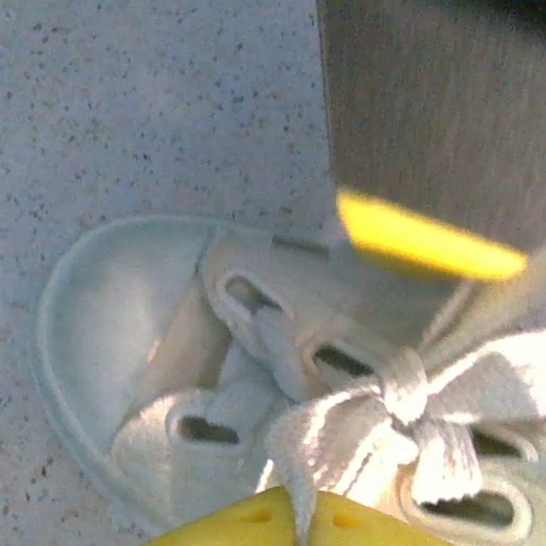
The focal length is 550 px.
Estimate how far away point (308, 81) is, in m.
0.228
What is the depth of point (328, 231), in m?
0.206
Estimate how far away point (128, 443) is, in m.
0.141
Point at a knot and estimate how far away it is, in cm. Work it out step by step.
Position in the image: (403, 377)
Endpoints: (398, 353), (410, 423)
Span in the image = √((410 − 398)² + (423 − 353)²) = 71 px
Actual span ≈ 1.3 cm
Distance from the camera = focal length × actual span ÷ span in the image = 550 × 1.3 ÷ 71 = 10.1 cm
